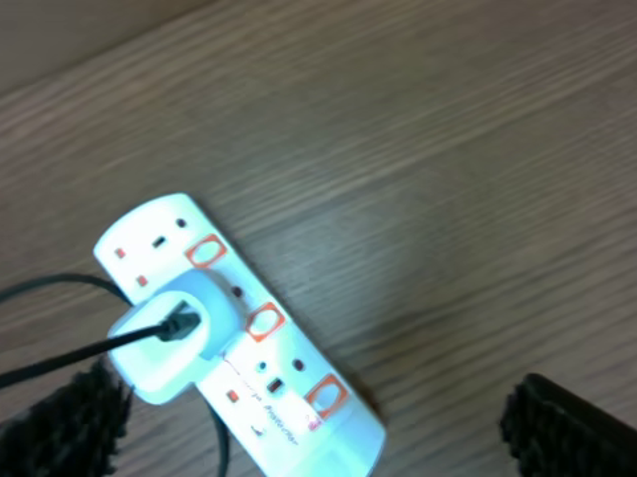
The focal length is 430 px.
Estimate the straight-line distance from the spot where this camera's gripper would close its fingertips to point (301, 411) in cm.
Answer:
15.7

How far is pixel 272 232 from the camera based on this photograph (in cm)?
28.2

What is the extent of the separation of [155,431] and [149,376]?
75 millimetres

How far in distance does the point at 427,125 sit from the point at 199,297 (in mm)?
182

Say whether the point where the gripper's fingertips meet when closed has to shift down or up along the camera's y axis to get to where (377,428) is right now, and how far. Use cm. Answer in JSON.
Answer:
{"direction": "down", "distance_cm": 7.2}

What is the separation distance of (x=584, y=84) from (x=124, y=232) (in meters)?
0.31

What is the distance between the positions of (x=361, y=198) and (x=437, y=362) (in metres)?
0.11

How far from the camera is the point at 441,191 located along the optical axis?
27.7 centimetres

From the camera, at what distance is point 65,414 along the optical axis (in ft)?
0.24

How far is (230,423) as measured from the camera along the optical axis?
0.795 ft

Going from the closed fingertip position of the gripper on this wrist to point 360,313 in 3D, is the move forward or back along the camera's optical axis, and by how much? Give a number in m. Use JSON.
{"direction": "forward", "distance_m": 0.174}

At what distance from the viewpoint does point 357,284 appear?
27.2 centimetres

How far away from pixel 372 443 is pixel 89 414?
7.45 inches

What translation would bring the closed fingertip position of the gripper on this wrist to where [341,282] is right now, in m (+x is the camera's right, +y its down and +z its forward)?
(0.013, -0.006, 0.178)

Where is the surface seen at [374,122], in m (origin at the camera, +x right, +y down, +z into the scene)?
(0.038, -0.078, 0.288)

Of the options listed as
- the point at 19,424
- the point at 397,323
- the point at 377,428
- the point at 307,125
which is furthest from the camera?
the point at 307,125

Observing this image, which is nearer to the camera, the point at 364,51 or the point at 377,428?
the point at 377,428

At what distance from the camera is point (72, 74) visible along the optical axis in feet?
1.02

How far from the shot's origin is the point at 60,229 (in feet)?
0.96

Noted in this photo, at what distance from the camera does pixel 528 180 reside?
0.27m

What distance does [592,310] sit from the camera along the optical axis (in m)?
0.26

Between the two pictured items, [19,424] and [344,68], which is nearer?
[19,424]

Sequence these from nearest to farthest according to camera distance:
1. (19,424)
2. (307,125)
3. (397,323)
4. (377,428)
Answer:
(19,424) < (377,428) < (397,323) < (307,125)

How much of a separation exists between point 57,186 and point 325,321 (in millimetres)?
206

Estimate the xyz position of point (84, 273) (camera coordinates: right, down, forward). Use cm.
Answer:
(-15.5, 2.3, 28.7)

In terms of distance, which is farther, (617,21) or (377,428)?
(617,21)

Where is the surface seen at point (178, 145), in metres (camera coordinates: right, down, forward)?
(-0.096, -0.064, 0.296)
